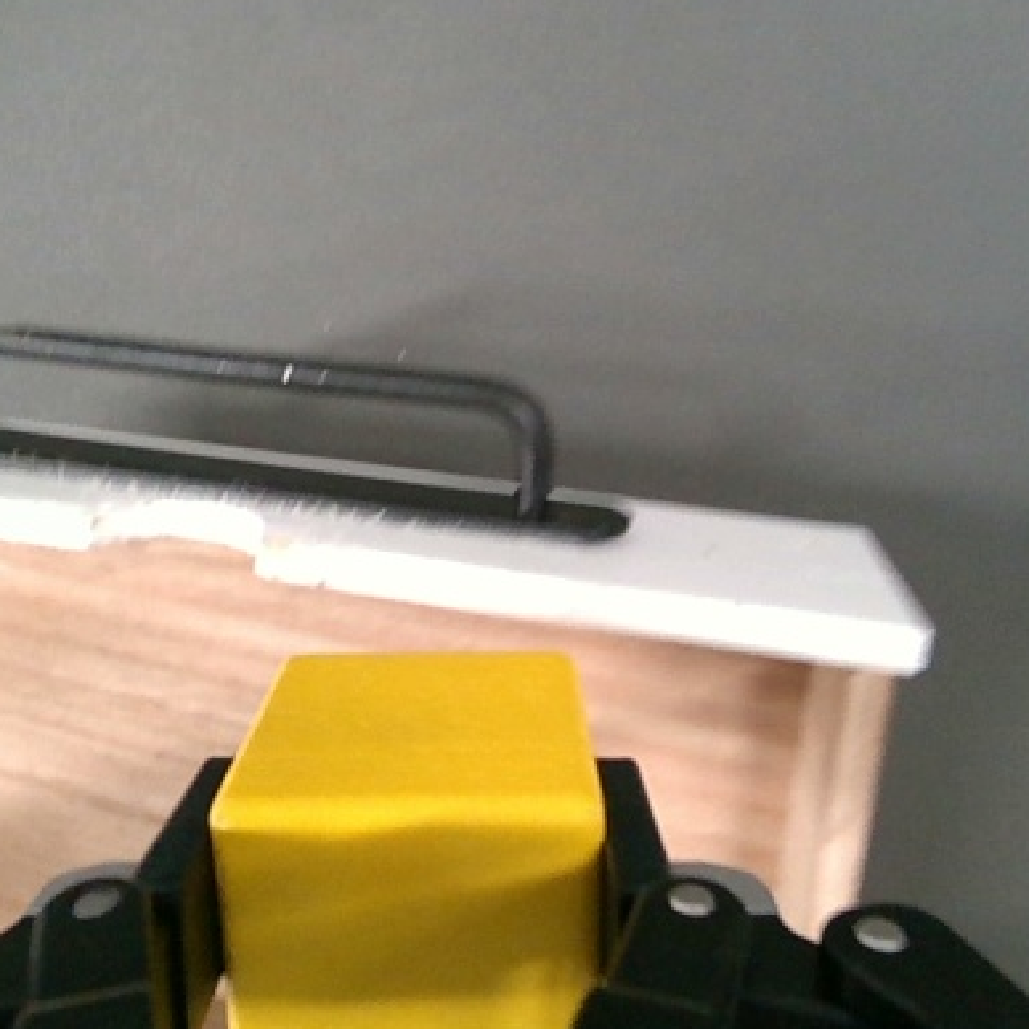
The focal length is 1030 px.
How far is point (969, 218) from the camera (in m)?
0.345
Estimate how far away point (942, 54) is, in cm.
33.4
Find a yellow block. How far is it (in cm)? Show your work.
Location: (409, 818)
Endpoints: (218, 875), (598, 875)
Size in pixels = 598 - 218 = 380 px
Physical size ≈ 4.7 cm
Depth = focal length · physical size / size in pixels = 1030 · 4.7 / 380 = 12.7 cm
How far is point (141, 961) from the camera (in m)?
0.106
